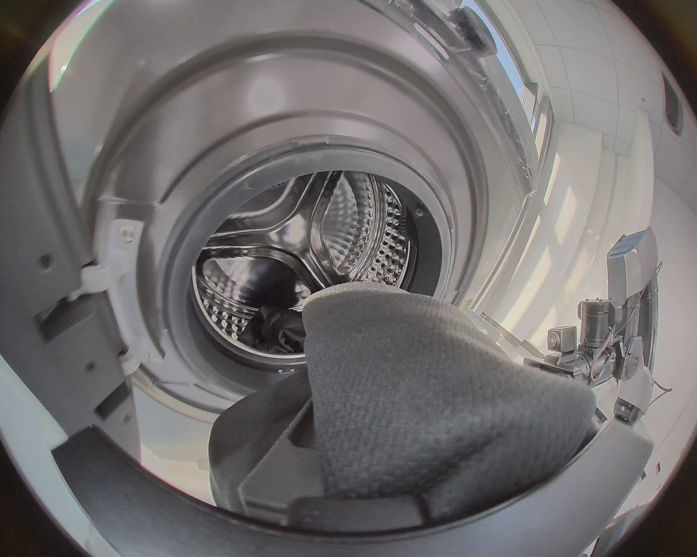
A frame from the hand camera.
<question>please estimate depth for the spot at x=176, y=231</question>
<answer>About 89 millimeters.</answer>
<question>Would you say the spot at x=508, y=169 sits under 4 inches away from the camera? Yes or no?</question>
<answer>no</answer>
